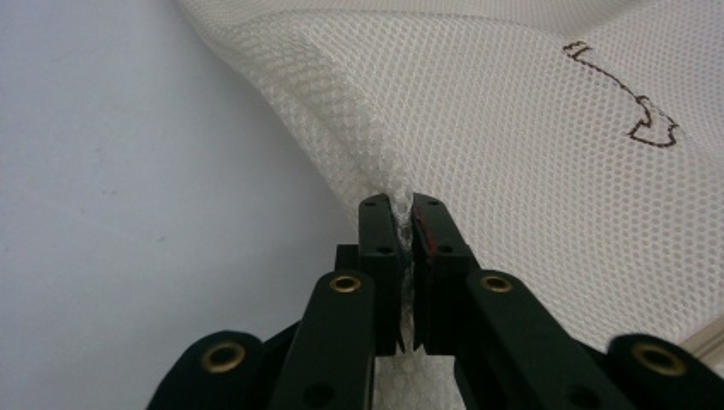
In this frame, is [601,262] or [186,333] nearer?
[186,333]

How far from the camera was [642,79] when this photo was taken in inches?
8.38

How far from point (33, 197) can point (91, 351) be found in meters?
0.072

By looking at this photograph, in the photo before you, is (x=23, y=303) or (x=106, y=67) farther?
(x=106, y=67)

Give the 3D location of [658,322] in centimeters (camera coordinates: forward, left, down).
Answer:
(15.2, -12.2, 4.8)

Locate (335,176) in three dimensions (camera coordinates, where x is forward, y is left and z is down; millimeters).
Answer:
(139, 10, -11)

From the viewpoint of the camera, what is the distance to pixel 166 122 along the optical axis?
18.1 centimetres

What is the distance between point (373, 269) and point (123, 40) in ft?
0.706

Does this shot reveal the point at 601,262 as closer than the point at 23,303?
No

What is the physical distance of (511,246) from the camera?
0.529ft

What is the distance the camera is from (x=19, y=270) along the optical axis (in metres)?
0.135

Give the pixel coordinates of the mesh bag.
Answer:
[548,154]

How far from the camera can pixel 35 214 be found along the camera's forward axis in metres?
0.146

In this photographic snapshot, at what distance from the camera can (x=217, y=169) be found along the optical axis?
0.564 ft

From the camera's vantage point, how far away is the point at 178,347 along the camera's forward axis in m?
0.131

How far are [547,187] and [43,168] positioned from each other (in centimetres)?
22.7

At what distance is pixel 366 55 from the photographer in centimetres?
17.0

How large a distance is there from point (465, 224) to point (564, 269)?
0.158 feet
